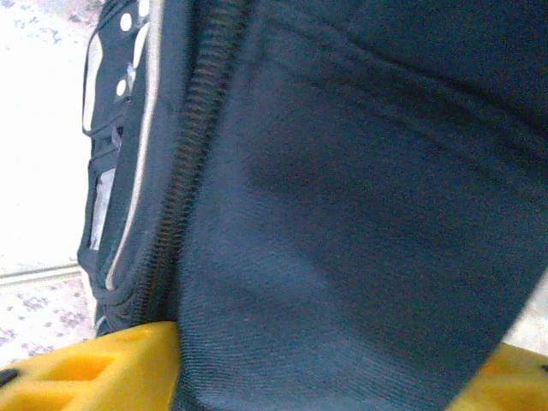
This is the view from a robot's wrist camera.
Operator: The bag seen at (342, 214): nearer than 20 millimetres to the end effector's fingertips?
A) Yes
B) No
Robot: B) No
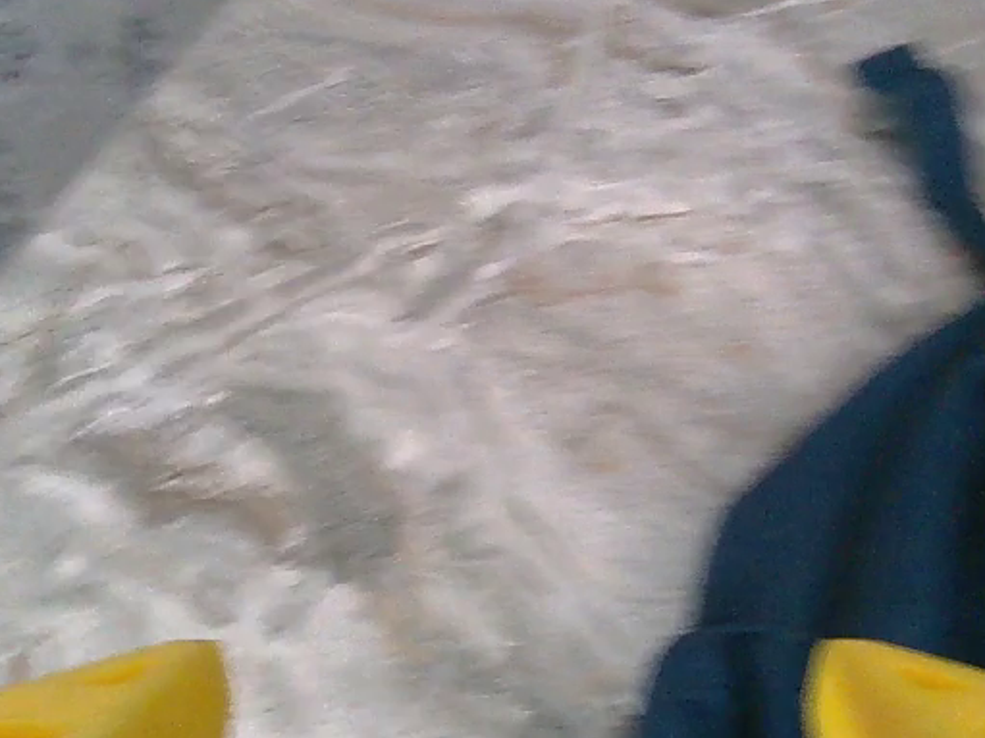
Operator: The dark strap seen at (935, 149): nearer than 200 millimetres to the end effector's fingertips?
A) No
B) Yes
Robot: A) No
